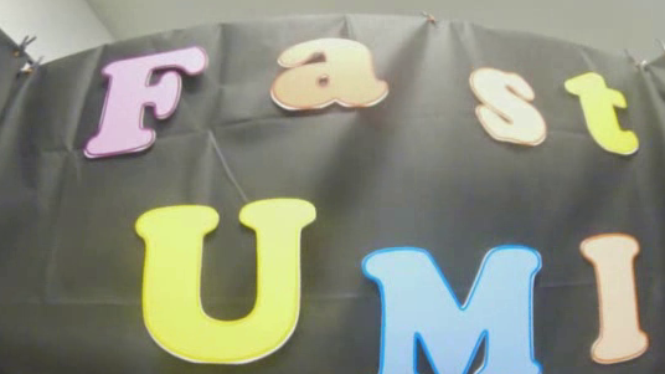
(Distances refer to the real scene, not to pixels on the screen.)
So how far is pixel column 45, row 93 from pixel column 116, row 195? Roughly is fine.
Best guess: 53 centimetres.

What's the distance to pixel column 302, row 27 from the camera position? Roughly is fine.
Roughly 99 centimetres from the viewpoint.

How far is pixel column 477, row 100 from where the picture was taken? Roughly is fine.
Pixel column 477, row 100 sits about 88 centimetres away.

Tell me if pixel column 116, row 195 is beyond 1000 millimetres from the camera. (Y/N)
N.

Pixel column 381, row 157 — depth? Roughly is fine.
The camera is 79 centimetres from pixel column 381, row 157.

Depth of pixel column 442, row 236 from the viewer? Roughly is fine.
It's 72 centimetres away.

